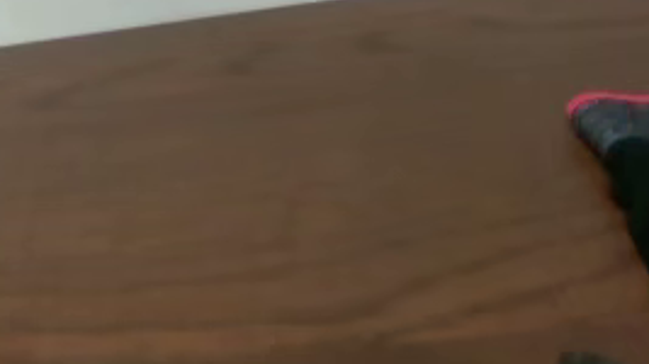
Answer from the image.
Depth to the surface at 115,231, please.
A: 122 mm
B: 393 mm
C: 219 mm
B
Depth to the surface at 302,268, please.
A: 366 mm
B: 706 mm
A
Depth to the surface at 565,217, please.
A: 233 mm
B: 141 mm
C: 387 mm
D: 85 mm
C
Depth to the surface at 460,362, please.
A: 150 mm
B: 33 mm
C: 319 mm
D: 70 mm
C
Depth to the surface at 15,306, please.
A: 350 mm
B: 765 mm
A
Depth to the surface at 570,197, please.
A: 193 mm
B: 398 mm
B
